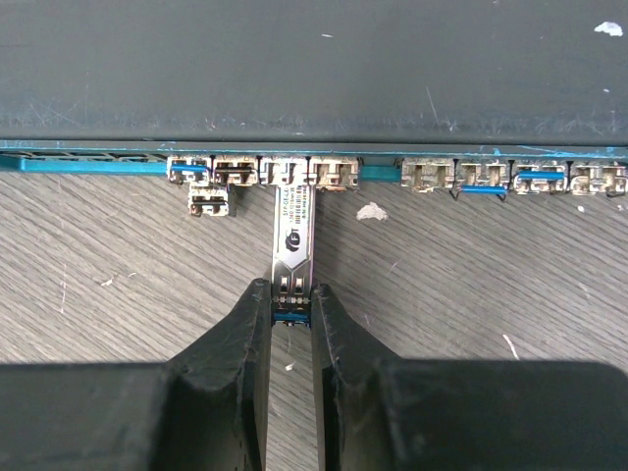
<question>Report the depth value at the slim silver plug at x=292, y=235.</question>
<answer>Approximately 0.137 metres.</answer>
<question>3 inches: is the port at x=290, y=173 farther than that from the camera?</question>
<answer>yes</answer>
